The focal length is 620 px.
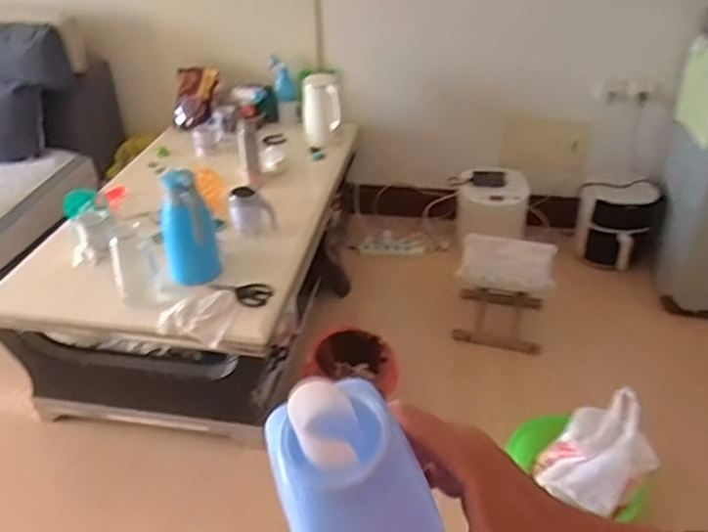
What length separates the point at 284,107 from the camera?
251.5 centimetres

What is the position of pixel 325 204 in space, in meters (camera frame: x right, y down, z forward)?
(-0.103, -0.219, 2.231)

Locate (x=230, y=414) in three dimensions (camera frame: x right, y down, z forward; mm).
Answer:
(-346, 415, 1743)

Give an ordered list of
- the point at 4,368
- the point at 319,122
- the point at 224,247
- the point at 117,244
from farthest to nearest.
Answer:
1. the point at 319,122
2. the point at 4,368
3. the point at 224,247
4. the point at 117,244

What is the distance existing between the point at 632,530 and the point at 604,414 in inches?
48.52

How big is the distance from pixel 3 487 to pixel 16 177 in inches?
45.74

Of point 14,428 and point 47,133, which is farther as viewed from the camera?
point 47,133

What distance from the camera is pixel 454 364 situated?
208.1 centimetres

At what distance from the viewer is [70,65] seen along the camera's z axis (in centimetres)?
241.8

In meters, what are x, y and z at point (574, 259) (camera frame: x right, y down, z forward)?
(0.846, -0.024, 2.387)

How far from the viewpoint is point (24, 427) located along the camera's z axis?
6.052ft

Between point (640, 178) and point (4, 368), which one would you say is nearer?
point (4, 368)

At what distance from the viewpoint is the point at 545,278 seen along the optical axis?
201.2 cm

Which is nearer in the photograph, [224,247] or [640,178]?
[224,247]

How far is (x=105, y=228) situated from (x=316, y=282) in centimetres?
77.2

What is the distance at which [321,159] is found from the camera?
2.320 metres

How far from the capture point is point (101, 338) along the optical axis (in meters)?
1.780

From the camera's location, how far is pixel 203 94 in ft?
8.107

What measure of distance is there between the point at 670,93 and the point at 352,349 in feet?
4.736

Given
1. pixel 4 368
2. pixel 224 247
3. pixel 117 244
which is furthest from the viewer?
pixel 4 368

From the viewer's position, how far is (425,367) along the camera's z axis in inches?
83.06

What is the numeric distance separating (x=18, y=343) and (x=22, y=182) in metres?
0.870

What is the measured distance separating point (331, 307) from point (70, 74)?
1.371 meters
